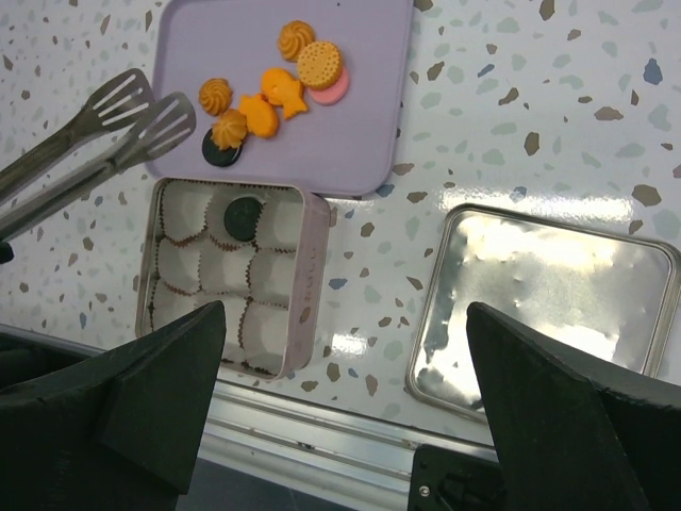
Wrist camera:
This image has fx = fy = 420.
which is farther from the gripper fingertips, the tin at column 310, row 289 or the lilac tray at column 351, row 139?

The lilac tray

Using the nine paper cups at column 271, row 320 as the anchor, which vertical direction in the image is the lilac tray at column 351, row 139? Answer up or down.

Up

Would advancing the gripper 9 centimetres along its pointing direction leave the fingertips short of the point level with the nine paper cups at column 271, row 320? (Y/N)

Y

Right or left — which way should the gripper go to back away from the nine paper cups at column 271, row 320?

Right

